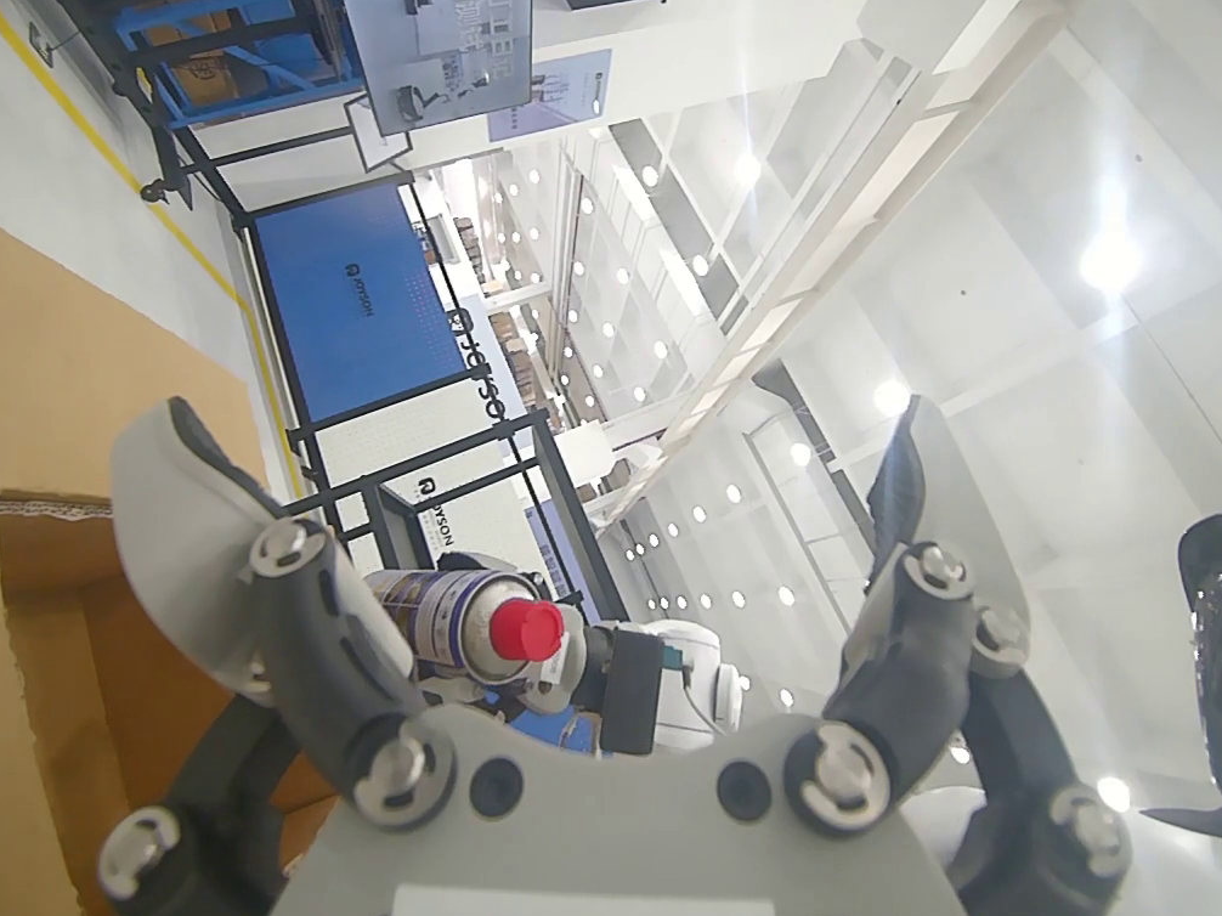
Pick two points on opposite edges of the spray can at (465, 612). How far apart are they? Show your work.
Physical span ~ 5.8 cm
Opposite edges: (465, 571), (465, 674)
Span in the image = 674 - 571 = 103 px
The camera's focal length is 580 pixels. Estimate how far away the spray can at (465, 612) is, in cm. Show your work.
Distance = focal length * physical span / span in the image = 580 * 5.8 / 103 = 32.7 cm
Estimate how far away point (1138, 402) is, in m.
3.982
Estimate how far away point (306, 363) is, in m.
3.317
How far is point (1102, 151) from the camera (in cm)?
391.4
